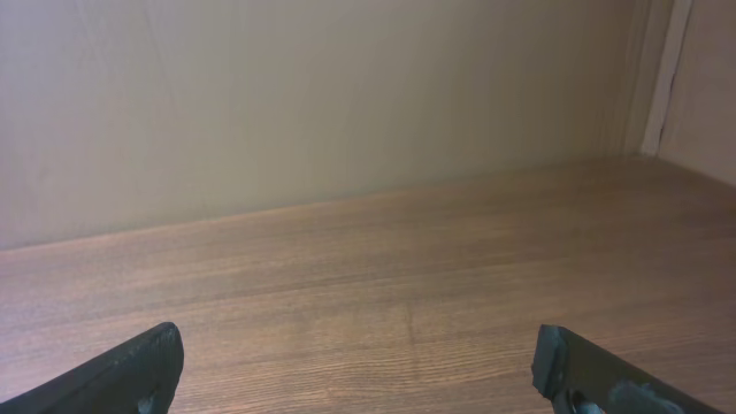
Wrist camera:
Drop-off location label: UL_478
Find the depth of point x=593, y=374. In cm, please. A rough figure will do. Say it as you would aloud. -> Seven centimetres
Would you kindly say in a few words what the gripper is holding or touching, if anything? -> Nothing; the gripper is empty
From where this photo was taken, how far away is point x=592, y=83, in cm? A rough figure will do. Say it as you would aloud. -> Sixty-one centimetres
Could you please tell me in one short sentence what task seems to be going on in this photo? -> No clear task is under way, as the view shows only a bare wooden-looking surface, pale upright panels and the gripper's fingers.
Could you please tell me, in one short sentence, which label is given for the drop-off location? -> The drop-off location label is UL_478.
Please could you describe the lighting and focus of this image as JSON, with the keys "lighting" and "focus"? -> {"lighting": "dim", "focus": "slightly soft"}
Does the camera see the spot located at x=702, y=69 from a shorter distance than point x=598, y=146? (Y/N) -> Y
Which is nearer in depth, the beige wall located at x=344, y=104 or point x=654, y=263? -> Point x=654, y=263
